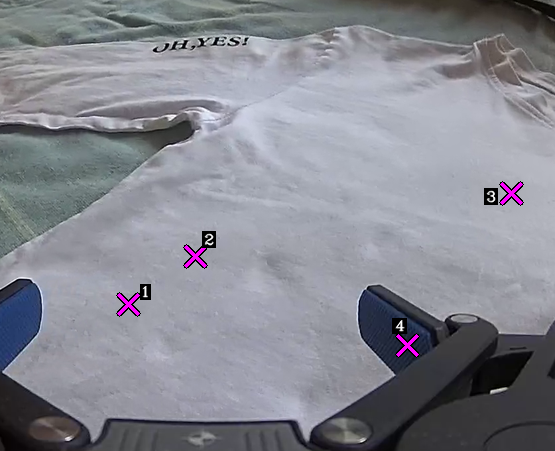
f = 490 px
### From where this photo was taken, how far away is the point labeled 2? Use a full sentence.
The camera sees the point labeled 2 at a depth of 25 cm.

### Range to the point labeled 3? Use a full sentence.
The point labeled 3 has a depth from the camera of 25 cm.

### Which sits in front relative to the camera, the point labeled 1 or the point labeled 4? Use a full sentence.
Measured from the camera, the closer of the point labeled 1 and the point labeled 4 is the point labeled 4.

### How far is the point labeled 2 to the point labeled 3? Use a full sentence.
A straight line from the point labeled 2 to the point labeled 3 would be 18 cm long.

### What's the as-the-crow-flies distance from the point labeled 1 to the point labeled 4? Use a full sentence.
The vector from the point labeled 1 to the point labeled 4 has a length of 16 cm.

